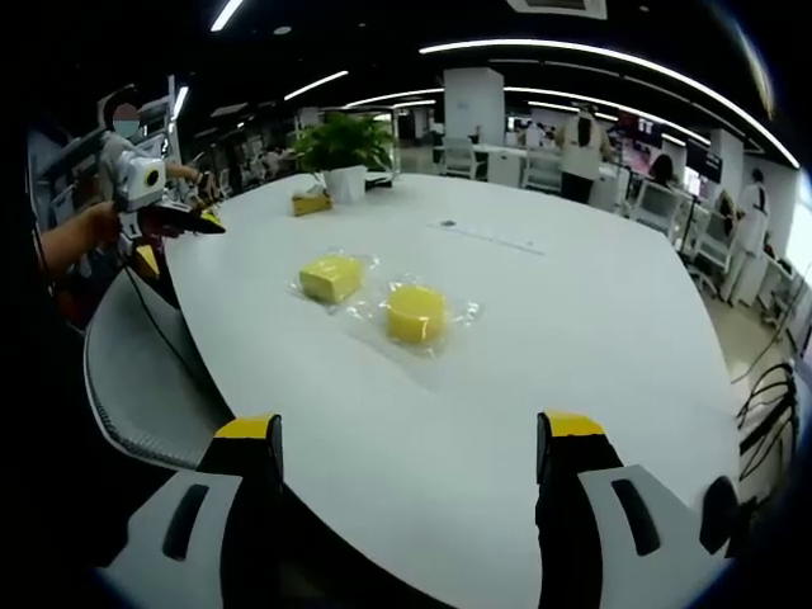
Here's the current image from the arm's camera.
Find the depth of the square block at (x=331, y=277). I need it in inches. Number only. 15.1
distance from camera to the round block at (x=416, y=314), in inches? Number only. 12.2
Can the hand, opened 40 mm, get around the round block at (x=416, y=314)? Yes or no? No
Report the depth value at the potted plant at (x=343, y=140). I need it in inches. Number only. 28.7
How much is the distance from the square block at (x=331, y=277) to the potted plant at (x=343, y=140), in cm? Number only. 59.6
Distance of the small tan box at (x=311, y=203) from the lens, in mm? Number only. 795
